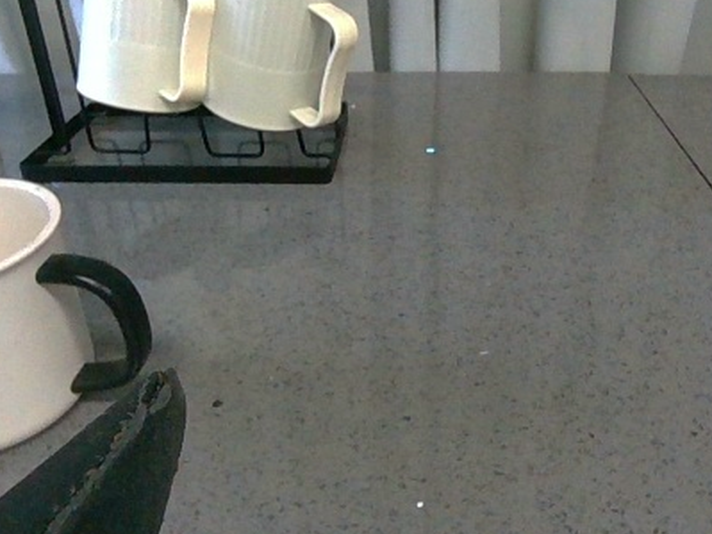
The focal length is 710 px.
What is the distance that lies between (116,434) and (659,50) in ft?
2.41

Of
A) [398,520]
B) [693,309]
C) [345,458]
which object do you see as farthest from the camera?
[693,309]

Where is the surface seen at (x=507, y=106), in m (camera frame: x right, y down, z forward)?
(0.135, -0.143, 0.621)

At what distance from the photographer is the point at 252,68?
43.1 cm

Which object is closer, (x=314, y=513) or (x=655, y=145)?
(x=314, y=513)

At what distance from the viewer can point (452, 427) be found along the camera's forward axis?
0.30 m

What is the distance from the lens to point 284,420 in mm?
313

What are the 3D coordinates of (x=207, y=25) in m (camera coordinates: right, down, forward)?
(-0.090, -0.146, 0.428)

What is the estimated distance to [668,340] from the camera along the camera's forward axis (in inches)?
13.59

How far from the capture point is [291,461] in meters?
0.29

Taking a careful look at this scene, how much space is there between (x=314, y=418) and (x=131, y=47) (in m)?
0.27

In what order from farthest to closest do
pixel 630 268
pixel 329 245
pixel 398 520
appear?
1. pixel 329 245
2. pixel 630 268
3. pixel 398 520

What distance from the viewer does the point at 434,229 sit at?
0.44 meters

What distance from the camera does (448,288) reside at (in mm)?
390

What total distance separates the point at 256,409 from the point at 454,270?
0.14 metres

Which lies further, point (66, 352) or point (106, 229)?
point (106, 229)

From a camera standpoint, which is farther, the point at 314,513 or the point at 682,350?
the point at 682,350

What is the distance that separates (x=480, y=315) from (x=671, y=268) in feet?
0.40

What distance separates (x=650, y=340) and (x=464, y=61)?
0.44 metres

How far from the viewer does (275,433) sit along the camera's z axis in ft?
1.01

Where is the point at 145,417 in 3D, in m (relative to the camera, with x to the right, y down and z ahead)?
(-0.026, 0.018, 0.091)

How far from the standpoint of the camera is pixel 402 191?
487 mm
